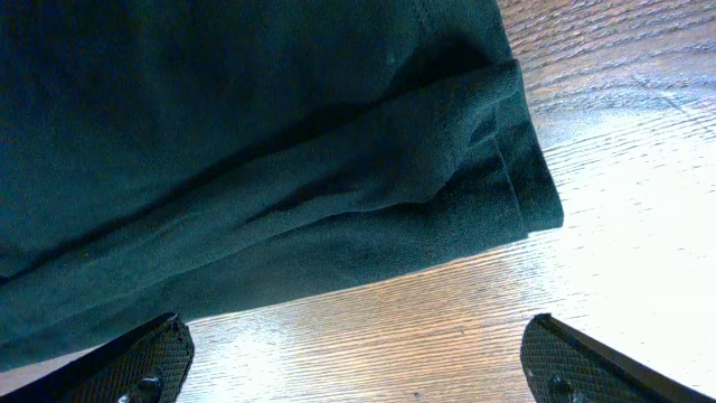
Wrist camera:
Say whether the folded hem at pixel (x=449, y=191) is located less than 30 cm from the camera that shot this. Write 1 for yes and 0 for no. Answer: 1
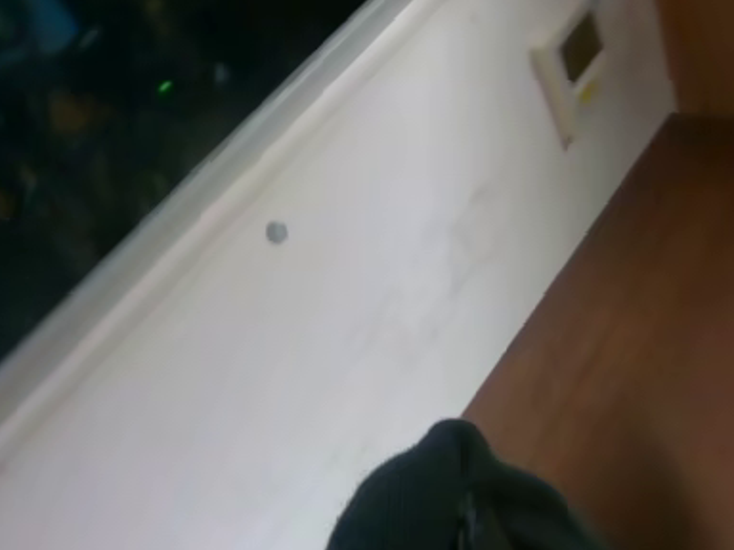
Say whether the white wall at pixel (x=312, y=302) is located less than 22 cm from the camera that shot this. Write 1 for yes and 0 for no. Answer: 0
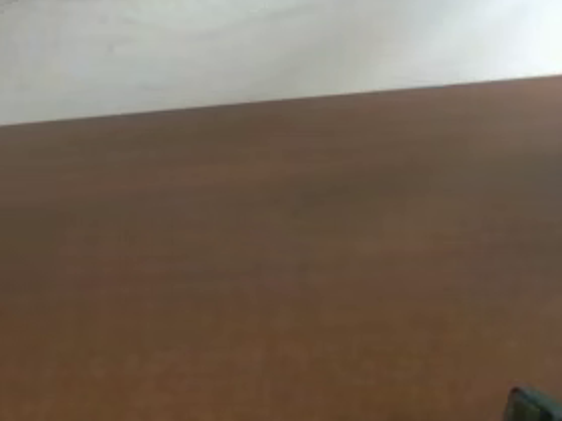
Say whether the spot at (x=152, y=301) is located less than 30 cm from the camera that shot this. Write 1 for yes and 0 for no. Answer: 0
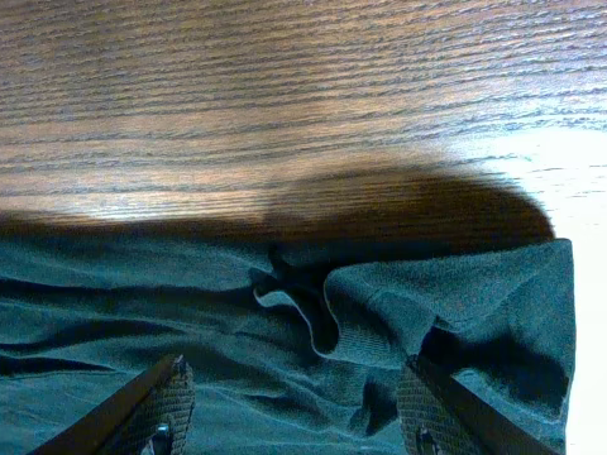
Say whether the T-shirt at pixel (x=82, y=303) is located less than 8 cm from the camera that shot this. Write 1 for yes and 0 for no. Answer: 0
